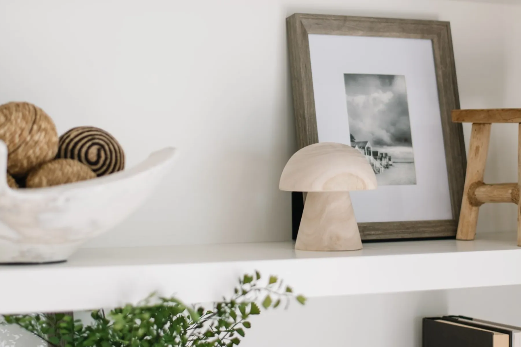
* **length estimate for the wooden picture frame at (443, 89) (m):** 0.4
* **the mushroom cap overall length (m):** 0.1
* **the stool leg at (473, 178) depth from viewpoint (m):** 1.6
